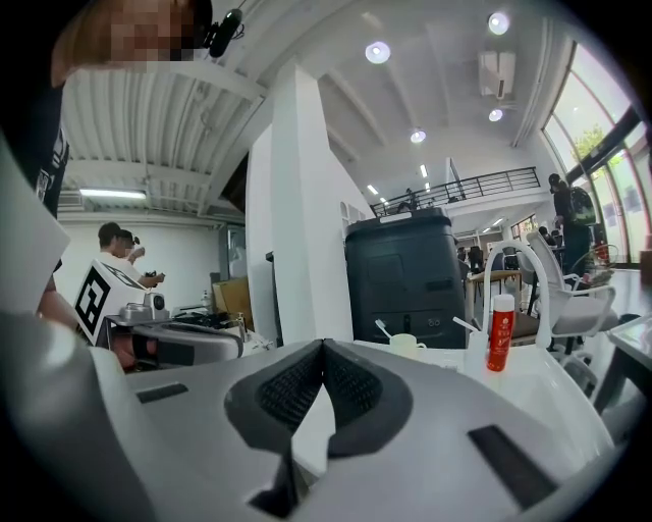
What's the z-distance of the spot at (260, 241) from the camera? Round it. Approx. 1.4 metres
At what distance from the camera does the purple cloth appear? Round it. Not in frame
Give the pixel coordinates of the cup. (405, 344)
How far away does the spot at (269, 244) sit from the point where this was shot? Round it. Approx. 1.5 metres
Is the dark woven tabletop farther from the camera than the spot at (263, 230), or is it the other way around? Not visible
